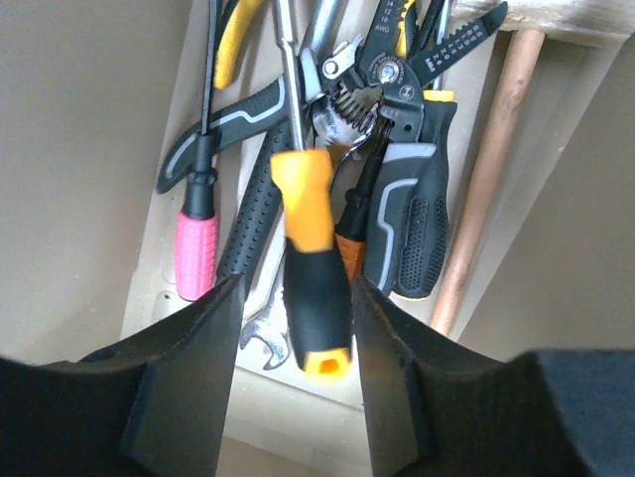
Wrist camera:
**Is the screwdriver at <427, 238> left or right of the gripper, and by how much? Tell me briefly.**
Close to 0.059 meters to the right.

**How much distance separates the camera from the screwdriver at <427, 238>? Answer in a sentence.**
The screwdriver at <427, 238> sits about 0.182 meters away.

